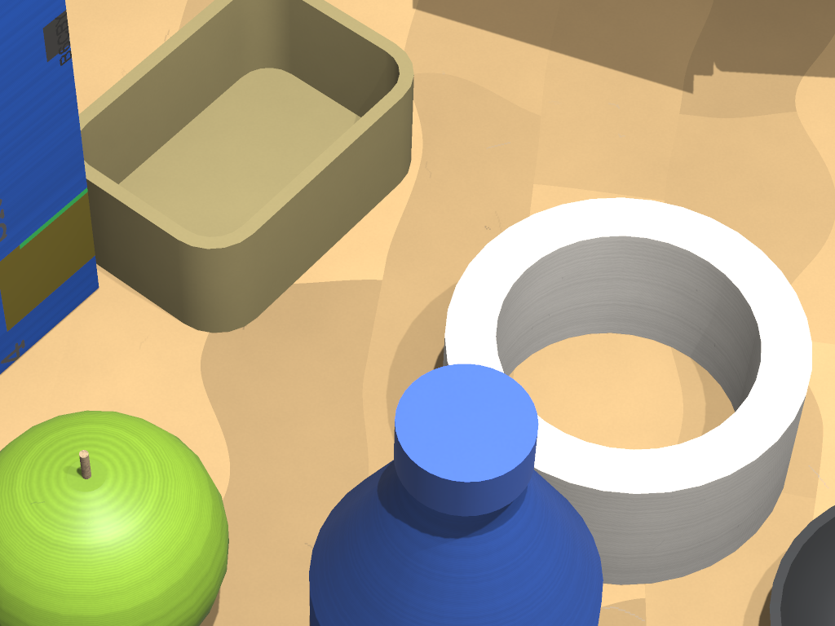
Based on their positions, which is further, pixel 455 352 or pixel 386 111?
pixel 386 111

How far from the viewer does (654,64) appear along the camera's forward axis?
2.922ft

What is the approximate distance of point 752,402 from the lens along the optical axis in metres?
0.749

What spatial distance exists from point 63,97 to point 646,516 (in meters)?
0.202

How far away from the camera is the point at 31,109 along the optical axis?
0.741 metres

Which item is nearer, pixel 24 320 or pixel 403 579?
pixel 403 579

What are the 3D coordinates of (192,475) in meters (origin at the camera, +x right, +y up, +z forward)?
(-0.061, -0.044, 0.720)

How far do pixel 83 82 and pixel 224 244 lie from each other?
0.396 ft

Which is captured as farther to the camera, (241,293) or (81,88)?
(81,88)

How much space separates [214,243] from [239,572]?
9.8 centimetres

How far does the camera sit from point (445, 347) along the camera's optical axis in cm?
75.9

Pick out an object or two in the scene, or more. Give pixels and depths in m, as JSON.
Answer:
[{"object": "tray", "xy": [239, 150], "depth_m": 0.860}]

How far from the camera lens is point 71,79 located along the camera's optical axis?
0.749m

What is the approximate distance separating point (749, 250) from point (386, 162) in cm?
12.5

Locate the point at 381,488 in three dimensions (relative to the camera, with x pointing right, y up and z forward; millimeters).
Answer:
(-8, -38, 581)

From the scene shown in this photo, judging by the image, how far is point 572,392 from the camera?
31.84 inches

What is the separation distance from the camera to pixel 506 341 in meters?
0.793

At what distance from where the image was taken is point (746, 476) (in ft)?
2.434
